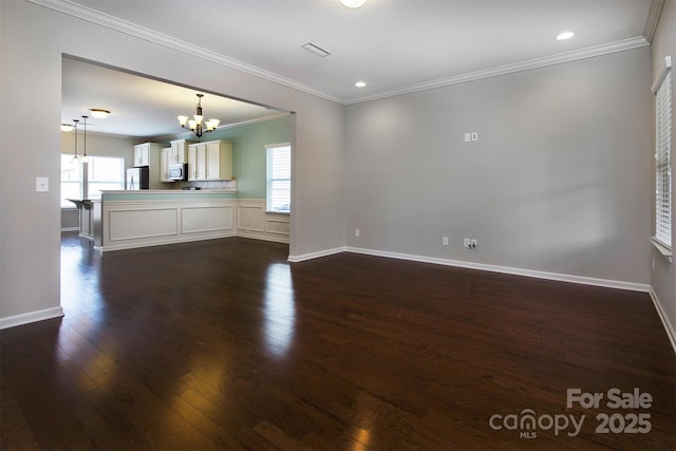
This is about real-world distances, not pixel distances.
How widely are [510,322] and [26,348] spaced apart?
11.9ft

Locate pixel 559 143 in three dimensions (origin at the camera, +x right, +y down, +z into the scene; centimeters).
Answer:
(270, -101, 415)

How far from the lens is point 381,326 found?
276 cm

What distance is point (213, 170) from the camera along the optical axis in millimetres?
8336

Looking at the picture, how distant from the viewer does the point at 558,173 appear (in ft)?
13.7

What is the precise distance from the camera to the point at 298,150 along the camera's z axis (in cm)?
526

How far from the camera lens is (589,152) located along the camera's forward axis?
3.96 m

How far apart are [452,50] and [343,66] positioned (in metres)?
1.35

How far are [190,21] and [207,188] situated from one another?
6.36 m

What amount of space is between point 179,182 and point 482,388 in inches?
399

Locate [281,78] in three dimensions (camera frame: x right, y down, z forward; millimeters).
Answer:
(-801, -2081, 4816)

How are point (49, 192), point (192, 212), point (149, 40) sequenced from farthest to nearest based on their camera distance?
point (192, 212), point (149, 40), point (49, 192)

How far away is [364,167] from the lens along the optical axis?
19.6 feet

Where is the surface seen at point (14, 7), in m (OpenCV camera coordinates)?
(-2.53, -1.70, 2.65)

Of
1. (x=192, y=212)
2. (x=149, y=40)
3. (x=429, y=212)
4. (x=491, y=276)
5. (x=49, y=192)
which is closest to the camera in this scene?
(x=49, y=192)

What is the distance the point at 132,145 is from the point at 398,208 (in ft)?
29.2

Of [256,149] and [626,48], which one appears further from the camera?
[256,149]

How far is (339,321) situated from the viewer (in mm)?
2863

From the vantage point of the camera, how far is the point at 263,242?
7.38m

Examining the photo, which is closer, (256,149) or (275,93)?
(275,93)

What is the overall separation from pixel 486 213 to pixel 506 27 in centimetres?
229

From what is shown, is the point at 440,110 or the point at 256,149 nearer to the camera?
the point at 440,110

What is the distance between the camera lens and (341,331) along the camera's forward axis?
2668 mm
